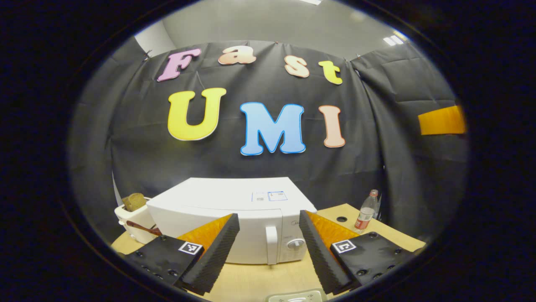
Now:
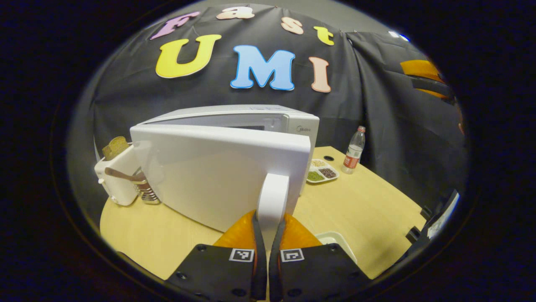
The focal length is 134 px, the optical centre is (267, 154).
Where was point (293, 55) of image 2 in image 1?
[302, 109]
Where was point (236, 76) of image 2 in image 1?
[246, 142]
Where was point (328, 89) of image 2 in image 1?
[342, 142]
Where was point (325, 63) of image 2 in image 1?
[337, 110]
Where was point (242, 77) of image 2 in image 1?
[251, 143]
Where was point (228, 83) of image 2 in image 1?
[238, 150]
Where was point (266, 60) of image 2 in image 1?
[274, 120]
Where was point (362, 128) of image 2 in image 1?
[374, 192]
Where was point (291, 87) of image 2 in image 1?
[302, 148]
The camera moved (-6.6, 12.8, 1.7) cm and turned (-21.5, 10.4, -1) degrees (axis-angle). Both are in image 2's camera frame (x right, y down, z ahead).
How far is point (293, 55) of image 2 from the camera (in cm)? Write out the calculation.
In image 1: (302, 109)
Lens distortion: too large to triangulate
Estimated depth ≈ 58.8 cm
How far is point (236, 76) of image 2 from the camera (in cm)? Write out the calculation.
In image 1: (246, 142)
Lens distortion: too large to triangulate
Estimated depth ≈ 55.7 cm
